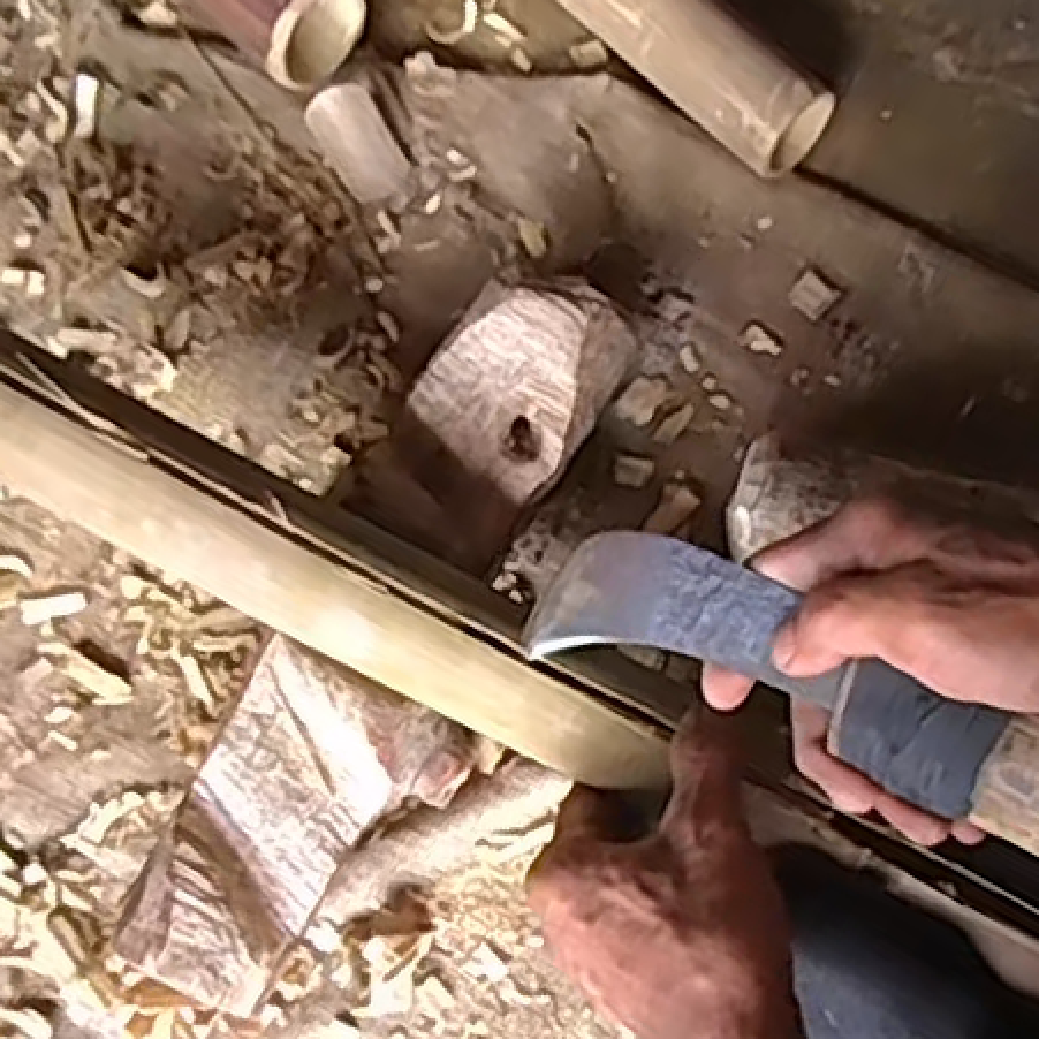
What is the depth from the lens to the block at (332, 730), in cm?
55.9
